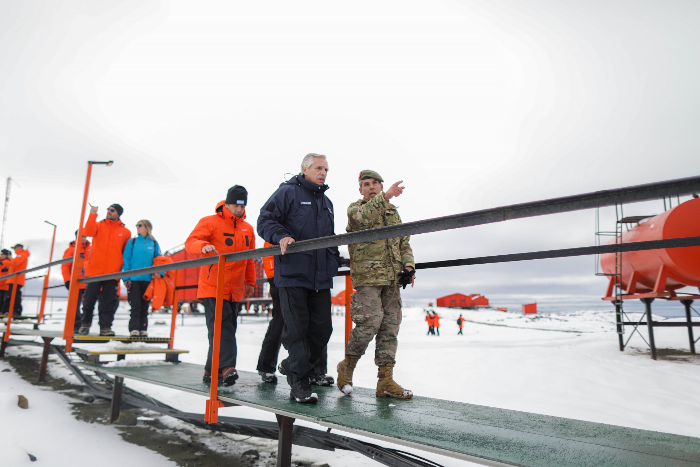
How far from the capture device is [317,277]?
2652mm

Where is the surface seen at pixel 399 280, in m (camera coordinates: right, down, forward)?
(0.33, 0.31, 2.82)

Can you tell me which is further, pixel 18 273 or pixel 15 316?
pixel 15 316

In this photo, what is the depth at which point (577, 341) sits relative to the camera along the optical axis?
10.1 m

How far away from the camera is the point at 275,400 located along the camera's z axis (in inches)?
99.0

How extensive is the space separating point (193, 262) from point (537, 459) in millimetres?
2359

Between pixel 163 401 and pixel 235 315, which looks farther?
pixel 163 401

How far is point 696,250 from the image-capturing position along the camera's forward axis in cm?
710

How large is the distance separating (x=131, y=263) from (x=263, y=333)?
6.80 m

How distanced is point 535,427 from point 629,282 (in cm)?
806

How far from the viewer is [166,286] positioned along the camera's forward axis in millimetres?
5297

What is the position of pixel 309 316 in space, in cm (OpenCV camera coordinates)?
(-26, 53, 268)

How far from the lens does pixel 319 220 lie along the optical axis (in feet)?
9.31

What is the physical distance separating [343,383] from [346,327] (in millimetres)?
823

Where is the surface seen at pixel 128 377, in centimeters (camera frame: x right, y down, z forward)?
(-192, 125, 364)

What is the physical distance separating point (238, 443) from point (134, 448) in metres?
0.83

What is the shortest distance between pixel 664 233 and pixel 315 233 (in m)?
7.07

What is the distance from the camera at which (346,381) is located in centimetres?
274

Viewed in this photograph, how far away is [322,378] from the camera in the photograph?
319cm

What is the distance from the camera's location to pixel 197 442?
3.64 meters

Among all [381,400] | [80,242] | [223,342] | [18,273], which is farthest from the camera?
[18,273]

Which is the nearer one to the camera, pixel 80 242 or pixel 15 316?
pixel 80 242

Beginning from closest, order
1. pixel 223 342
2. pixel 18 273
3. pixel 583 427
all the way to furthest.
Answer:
pixel 583 427
pixel 223 342
pixel 18 273
